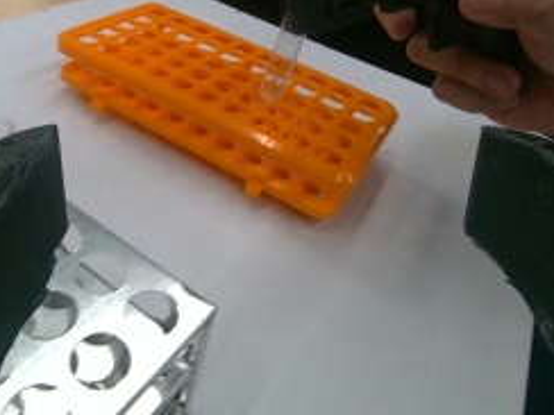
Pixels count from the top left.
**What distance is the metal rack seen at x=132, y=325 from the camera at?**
Approximately 6.4 inches

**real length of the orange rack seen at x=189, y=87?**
Approximately 9.6 inches

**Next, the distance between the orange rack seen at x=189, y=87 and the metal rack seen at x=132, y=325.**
Approximately 8.4 inches

